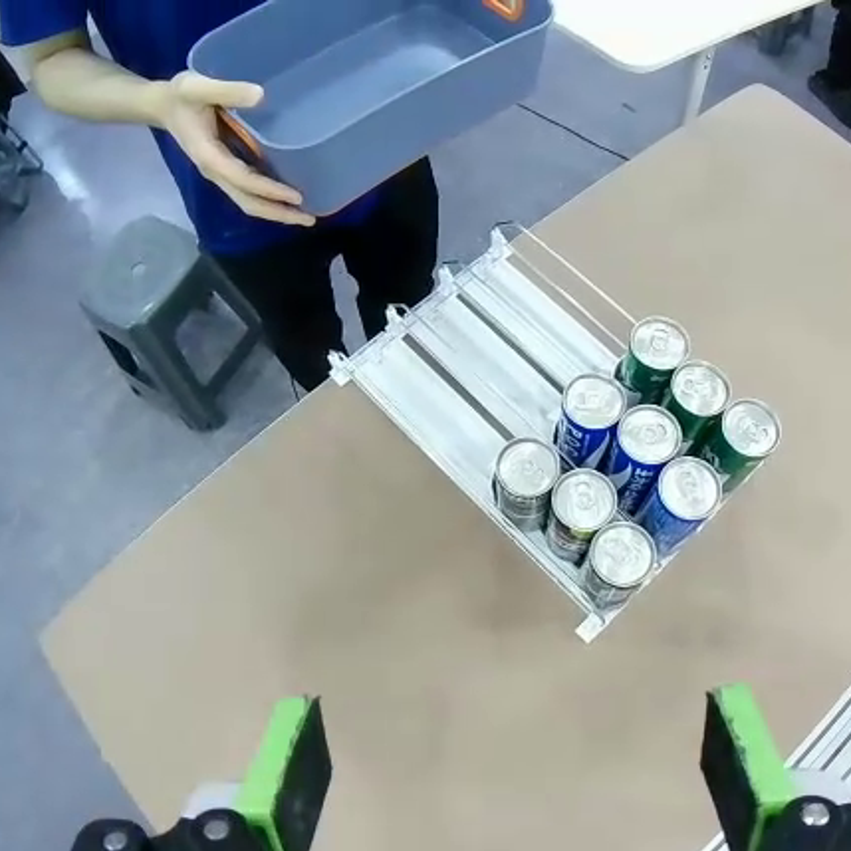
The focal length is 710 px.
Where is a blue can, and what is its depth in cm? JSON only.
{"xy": [590, 397], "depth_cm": 57.3}
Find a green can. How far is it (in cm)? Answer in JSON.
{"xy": [740, 445], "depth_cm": 55.8}
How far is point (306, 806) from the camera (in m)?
0.122
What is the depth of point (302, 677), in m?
0.633
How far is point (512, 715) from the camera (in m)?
0.627
